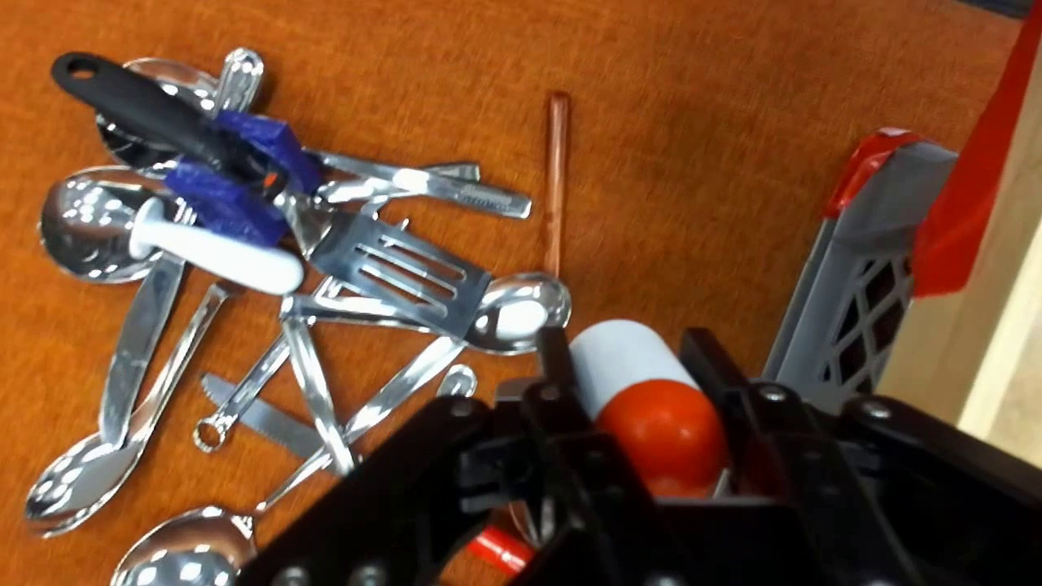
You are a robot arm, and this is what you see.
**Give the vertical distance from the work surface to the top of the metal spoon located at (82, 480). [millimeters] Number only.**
20

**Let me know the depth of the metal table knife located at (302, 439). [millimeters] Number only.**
339

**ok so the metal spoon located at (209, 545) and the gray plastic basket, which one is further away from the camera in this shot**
metal spoon

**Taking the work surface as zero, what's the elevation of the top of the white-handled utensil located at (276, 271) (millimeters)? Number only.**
24

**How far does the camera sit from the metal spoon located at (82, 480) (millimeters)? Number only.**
333

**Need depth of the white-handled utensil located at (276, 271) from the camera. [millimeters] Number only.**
324

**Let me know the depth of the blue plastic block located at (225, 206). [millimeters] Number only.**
292

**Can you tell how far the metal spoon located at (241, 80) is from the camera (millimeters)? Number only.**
323

